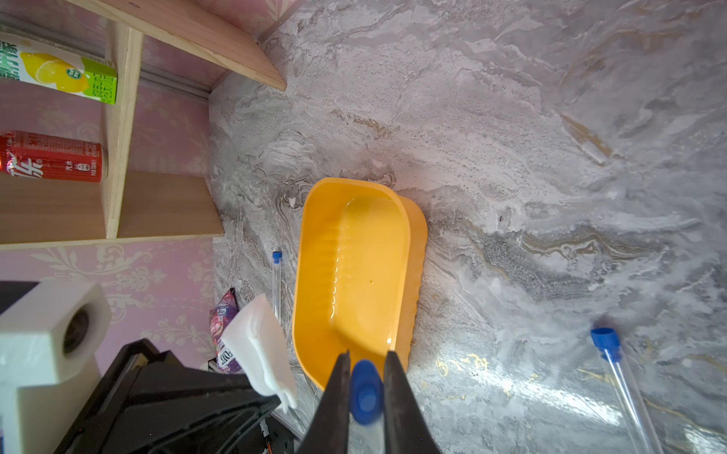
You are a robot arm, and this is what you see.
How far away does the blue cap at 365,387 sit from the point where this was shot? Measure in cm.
Approx. 8.4 centimeters.
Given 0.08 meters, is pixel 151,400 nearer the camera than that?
No.
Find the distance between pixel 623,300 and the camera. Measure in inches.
Approx. 7.6 inches.
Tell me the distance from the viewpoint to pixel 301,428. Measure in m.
Approx. 0.457 meters.
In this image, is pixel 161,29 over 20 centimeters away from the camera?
Yes.
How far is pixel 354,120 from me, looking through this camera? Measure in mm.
Approx. 366 millimeters.
